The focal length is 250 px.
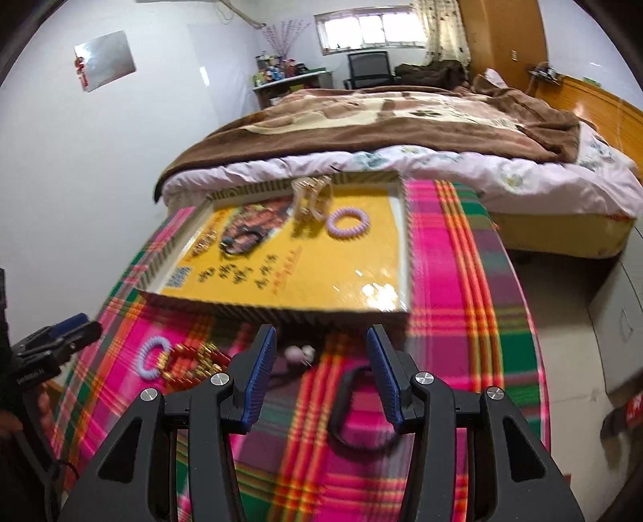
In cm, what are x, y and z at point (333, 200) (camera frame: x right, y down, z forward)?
(1.9, -9.7, 34.0)

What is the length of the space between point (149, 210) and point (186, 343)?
57.25 inches

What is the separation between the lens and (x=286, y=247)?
29.0 cm

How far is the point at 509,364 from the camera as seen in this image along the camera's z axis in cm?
14.3

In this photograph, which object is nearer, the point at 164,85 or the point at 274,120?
the point at 274,120

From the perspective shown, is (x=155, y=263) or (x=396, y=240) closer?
(x=396, y=240)

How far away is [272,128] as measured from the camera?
2.783ft

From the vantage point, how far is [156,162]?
4.041ft

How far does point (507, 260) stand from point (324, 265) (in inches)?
7.99

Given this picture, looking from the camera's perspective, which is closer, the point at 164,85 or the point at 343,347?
the point at 343,347

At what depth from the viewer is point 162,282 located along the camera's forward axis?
304 mm

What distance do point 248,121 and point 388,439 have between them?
3.904 ft

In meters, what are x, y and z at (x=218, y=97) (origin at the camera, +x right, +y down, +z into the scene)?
(-0.866, -1.473, 1.602)

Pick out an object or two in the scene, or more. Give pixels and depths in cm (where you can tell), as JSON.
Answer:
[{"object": "purple spiral tie", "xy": [348, 221]}, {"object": "shallow yellow box tray", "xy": [362, 261], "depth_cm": 25.1}, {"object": "black band", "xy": [346, 404]}]

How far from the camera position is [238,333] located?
22.5 cm

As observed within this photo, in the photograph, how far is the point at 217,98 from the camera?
5.258 feet

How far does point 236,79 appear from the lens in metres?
1.749

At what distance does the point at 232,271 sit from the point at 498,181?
1.934 ft
